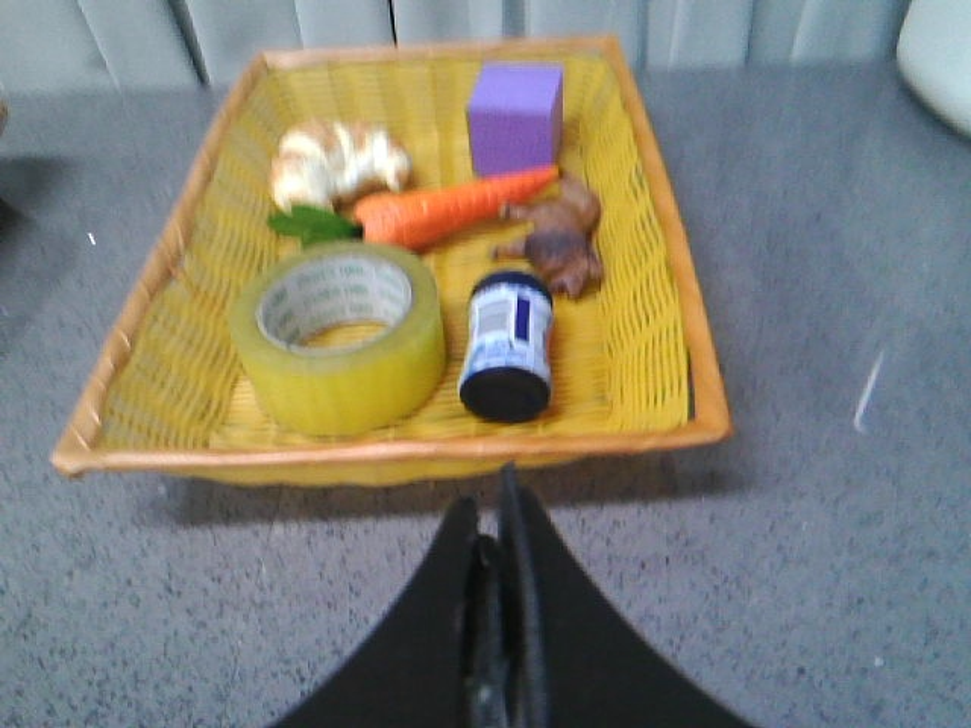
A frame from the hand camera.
A card covers exactly one half of the image, right or left. Which half must it be if the part of the yellow basket at x=167, y=402 is hidden?
Left.
Suppose a toy car drives from the yellow basket at x=167, y=402 straight to the photo's right side. Does it have to cross the middle of the photo?
Yes.
Suppose this picture is shown in an ordinary, unmirrored preview. Does the tape appear on the left or right side of the purple block at x=518, y=97?
Left.
From the viewpoint of someone looking back toward the camera, is the purple block at x=518, y=97 left of the tape?
Yes.
